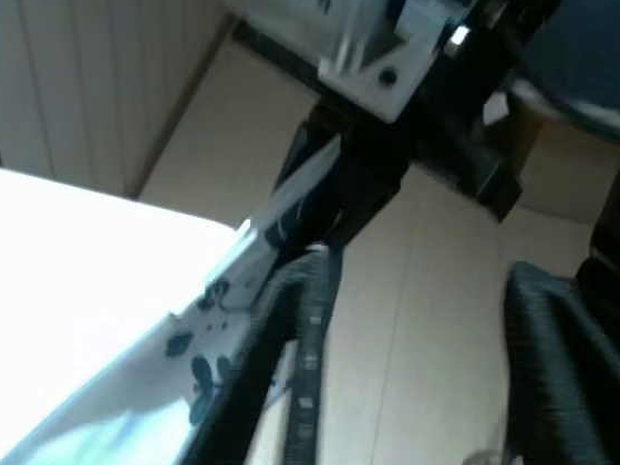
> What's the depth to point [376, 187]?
25.3 cm
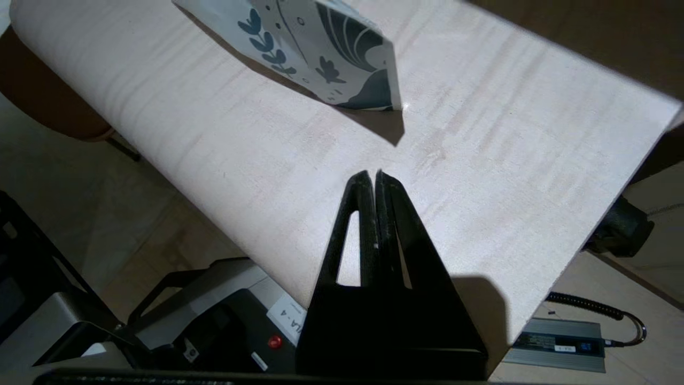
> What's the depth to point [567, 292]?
83.0 cm
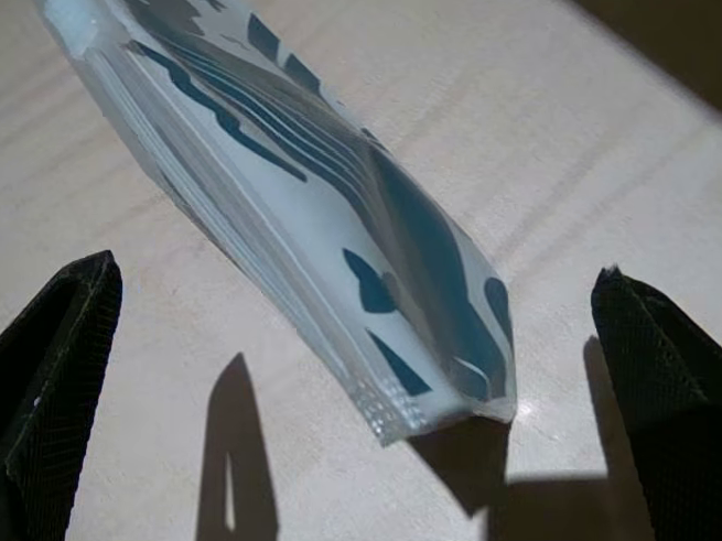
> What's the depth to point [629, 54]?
18.7 cm
